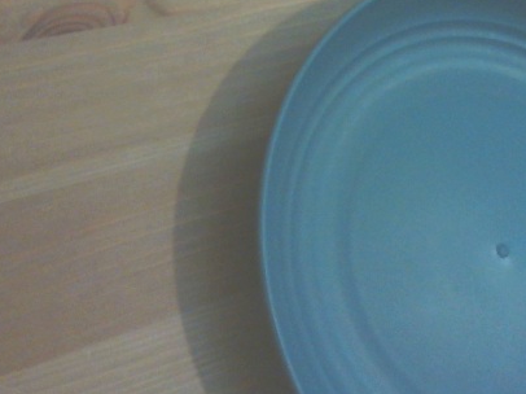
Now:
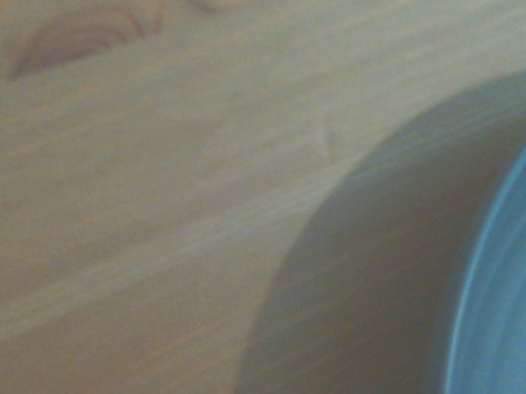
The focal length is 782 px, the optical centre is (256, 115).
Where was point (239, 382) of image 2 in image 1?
[150, 256]
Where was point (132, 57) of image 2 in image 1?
[105, 37]
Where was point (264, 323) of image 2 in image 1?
[172, 220]
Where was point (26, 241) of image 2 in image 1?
[20, 144]
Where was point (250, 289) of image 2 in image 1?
[165, 197]
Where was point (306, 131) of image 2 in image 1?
[217, 101]
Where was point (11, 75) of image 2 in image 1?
[23, 38]
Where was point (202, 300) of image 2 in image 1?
[132, 199]
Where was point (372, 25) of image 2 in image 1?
[272, 37]
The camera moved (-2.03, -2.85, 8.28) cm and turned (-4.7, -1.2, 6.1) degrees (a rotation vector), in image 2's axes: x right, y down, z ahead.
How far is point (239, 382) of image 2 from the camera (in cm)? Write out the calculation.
In image 1: (150, 256)
Lens distortion: small
Corrected for the turn = (150, 256) rotated by (4.7, 1.2, -6.1) degrees = (180, 200)
Shift in y = 200 - 382 = -182 px
Pixels from centre = 200 - 115 = 85 px
Depth = (focal length · move down - pixels from centre · move ahead) / shift = (782 · (-2.85) - 85 · 8.28) / (-182) = (-2228.7 - 703.8) / (-182) = -2932.5 / (-182) = 16.1 cm
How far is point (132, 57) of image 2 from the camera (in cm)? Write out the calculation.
In image 1: (105, 37)
Lens distortion: small
Corrected for the turn = (105, 37) rotated by (4.7, 1.2, -6.1) degrees = (109, -12)
Shift in y = -12 - 57 = -69 px
Pixels from centre = -12 - 115 = -127 px
Depth = (focal length · move down - pixels from centre · move ahead) / shift = (782 · (-2.85) - (-127) · 8.28) / (-69) = (-2228.7 - (-1051.56)) / (-69) = -1177.14 / (-69) = 17.1 cm
